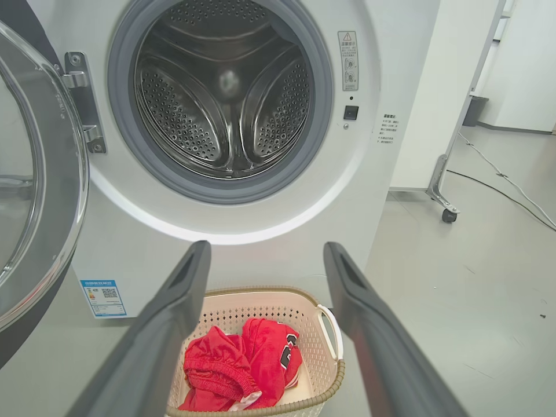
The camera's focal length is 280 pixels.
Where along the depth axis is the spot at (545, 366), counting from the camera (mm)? 602 mm from the camera.
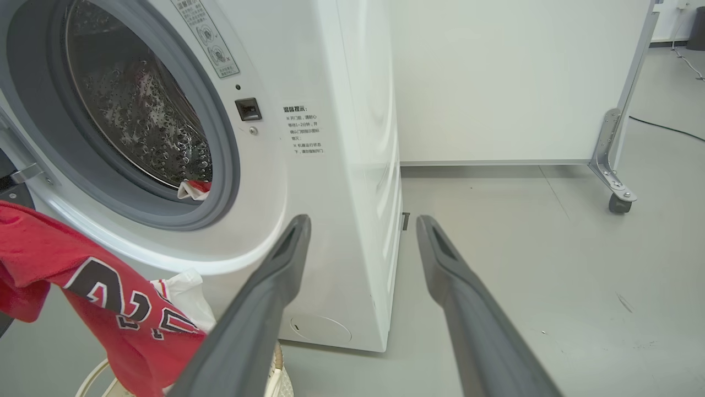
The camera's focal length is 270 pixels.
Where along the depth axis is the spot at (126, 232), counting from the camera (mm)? 464 mm from the camera.
